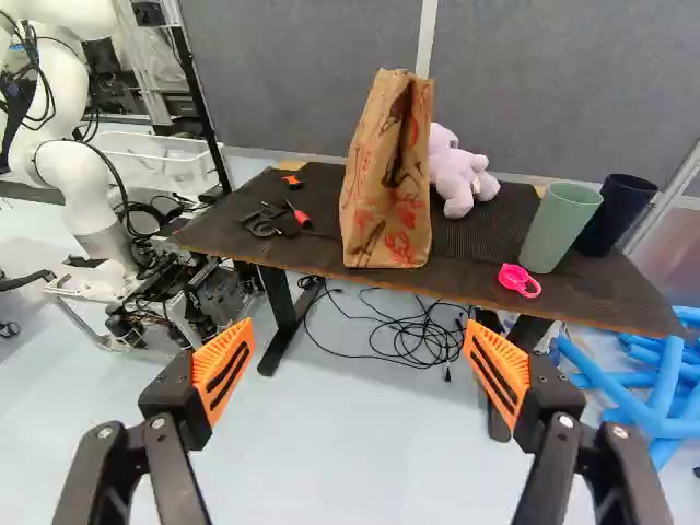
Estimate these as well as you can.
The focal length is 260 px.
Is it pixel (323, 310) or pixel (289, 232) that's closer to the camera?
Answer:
pixel (289, 232)
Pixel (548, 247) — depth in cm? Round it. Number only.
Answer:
51
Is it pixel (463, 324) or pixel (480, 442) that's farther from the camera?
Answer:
pixel (463, 324)
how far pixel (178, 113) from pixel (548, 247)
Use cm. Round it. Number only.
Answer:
458
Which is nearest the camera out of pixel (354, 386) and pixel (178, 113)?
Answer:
pixel (354, 386)
